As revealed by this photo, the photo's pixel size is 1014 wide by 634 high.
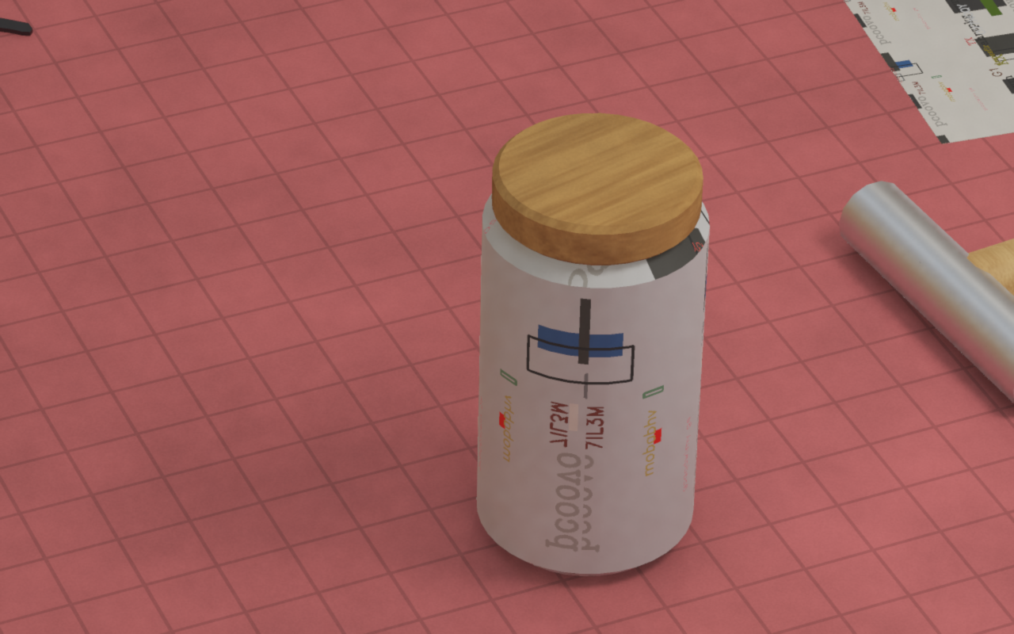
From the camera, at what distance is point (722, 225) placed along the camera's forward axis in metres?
1.58

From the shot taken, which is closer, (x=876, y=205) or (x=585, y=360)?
(x=585, y=360)

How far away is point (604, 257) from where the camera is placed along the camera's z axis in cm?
134.4

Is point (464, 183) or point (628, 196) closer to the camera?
point (628, 196)

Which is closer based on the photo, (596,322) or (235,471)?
(596,322)

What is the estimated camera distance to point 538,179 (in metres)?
1.36

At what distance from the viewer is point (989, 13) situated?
1.70 meters

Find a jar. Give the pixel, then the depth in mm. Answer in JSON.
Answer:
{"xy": [591, 343], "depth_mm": 1360}

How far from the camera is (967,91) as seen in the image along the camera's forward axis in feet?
5.43

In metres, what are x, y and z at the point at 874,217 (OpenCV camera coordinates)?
(0.129, -0.035, 1.548)

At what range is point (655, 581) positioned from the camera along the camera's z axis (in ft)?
4.66

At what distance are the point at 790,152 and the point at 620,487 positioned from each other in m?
0.26

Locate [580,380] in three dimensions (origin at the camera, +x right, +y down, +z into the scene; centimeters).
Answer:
(2.3, 2.0, 136.9)

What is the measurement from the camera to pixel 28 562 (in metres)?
1.42

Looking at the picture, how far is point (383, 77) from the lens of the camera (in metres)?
1.66

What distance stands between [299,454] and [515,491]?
0.10 meters

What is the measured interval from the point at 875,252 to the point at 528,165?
0.719 feet

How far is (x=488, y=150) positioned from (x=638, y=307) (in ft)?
0.90
